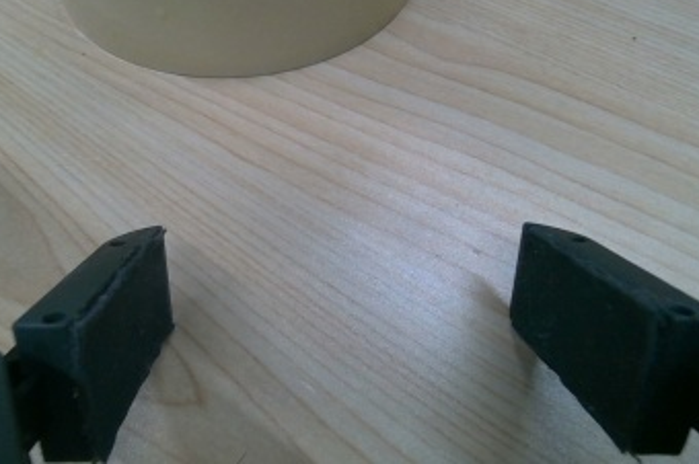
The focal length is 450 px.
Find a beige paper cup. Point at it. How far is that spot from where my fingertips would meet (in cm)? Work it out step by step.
Where the fingertips would meet: pixel (338, 251), depth ≈ 11.2 cm
Beige paper cup: pixel (194, 23), depth ≈ 12.0 cm
Forward = object depth − fingertip depth = 12.0 − 11.2 = 0.8 cm
Right of the fingertips ≈ -3.8 cm
Down from the fingertips ≈ -6.1 cm
Straight-line distance = √(forward² + right² + down²) = √(0.8² + (-3.8)² + (-6.1)²) = 7.2 cm
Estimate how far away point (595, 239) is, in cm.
11.1
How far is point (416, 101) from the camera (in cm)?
13.2
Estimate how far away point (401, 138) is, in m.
0.126
